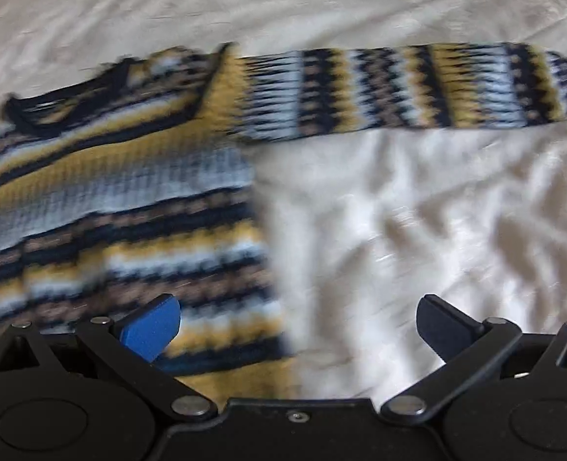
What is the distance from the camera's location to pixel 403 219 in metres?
0.24

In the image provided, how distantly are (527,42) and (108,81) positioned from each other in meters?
0.44

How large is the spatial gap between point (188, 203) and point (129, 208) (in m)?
0.05

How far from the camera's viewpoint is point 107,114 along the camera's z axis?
292 mm

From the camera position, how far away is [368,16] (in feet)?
1.08

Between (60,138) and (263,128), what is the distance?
0.19 m

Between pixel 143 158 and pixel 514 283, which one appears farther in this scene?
pixel 143 158

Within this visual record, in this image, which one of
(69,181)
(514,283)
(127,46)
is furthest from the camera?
(127,46)

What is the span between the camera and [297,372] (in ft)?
0.69

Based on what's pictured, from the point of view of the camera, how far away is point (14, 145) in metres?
0.29

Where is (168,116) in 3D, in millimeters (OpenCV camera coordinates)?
(-98, -96, 288)

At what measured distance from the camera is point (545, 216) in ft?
0.72

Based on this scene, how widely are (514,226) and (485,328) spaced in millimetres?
176

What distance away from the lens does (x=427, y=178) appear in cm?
24.2

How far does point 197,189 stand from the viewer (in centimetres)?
25.5

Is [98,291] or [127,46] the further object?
[127,46]

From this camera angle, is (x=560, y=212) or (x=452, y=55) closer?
(x=560, y=212)

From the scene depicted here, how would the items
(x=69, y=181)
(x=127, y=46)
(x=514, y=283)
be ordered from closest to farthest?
(x=514, y=283), (x=69, y=181), (x=127, y=46)

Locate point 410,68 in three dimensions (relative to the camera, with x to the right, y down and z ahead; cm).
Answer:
(11.2, -14.4, 28.8)

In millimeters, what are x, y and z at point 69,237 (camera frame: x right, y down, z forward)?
(-162, 6, 241)

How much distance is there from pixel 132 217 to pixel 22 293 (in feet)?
0.38

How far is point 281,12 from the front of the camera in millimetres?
341

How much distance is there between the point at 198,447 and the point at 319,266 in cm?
19.2
